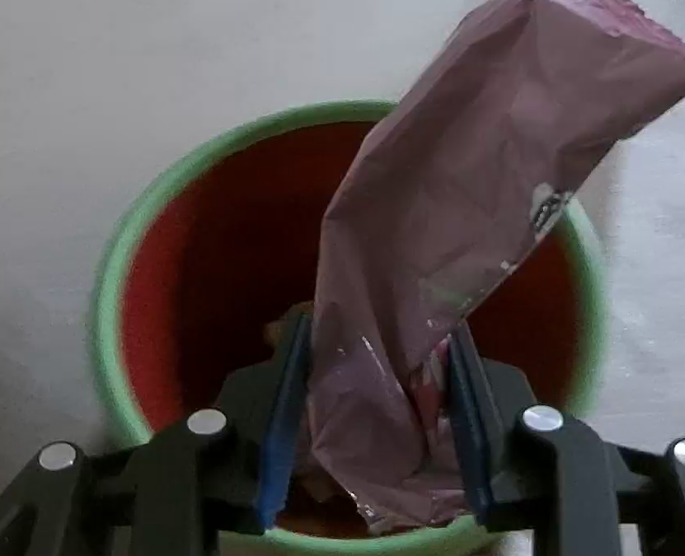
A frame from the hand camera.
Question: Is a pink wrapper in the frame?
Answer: Yes.

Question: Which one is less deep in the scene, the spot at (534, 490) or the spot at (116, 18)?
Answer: spot at (534, 490)

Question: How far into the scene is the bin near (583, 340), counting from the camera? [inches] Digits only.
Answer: 8.3

